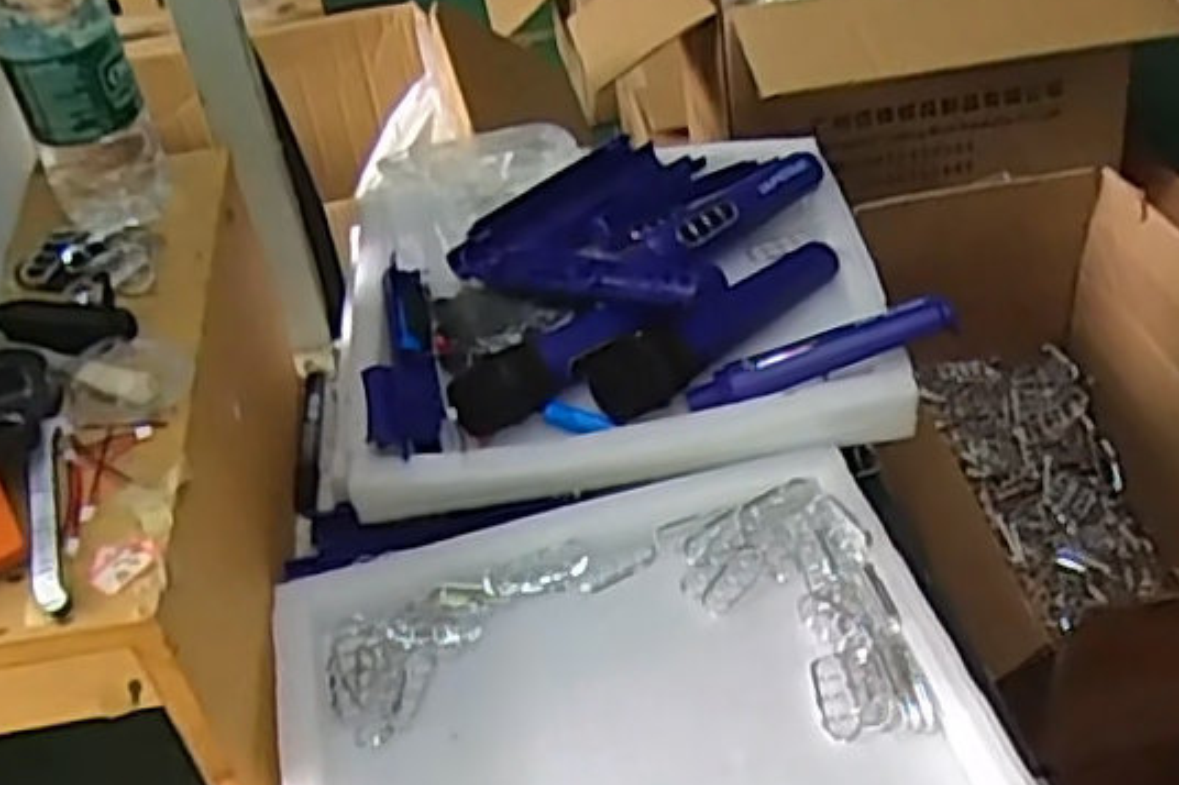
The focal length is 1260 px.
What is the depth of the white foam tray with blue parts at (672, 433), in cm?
87.7
